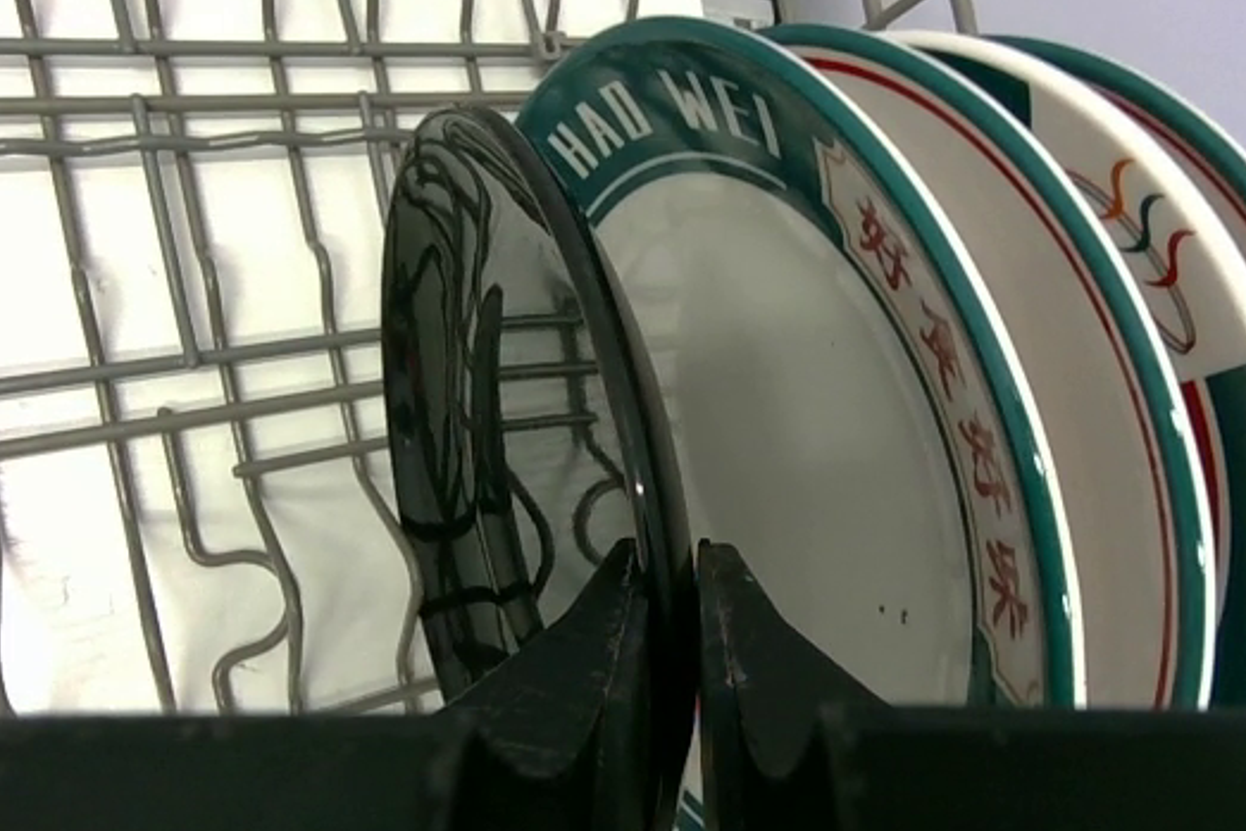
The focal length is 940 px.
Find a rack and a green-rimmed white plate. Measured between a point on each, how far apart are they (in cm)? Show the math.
Rack: at (187, 58), depth: about 25.3 cm
Green-rimmed white plate: at (1049, 265), depth: about 13.8 cm
Offset in the image plane: about 20.3 cm
Depth offset = 25.3 - 13.8 = 11.5 cm
Straight-line distance = sqrt(offset in the image plane^2 + depth offset^2) = sqrt(20.3^2 + 11.5^2) = 23.3 cm
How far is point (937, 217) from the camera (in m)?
0.121
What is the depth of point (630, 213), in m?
0.205
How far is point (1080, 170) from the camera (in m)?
0.159
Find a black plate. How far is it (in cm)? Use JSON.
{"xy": [525, 415], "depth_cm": 19.4}
